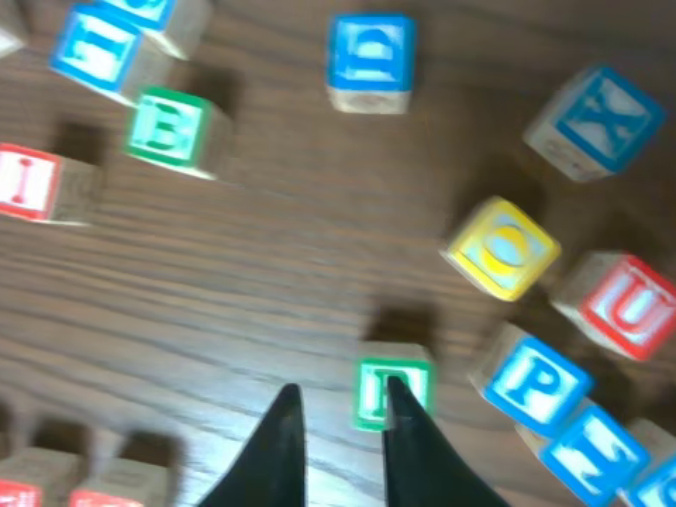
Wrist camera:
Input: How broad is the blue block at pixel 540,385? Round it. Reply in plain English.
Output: Best guess: 3 cm.
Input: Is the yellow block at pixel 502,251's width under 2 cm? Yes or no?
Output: no
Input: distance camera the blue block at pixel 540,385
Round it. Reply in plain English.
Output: I'd say 17 cm.
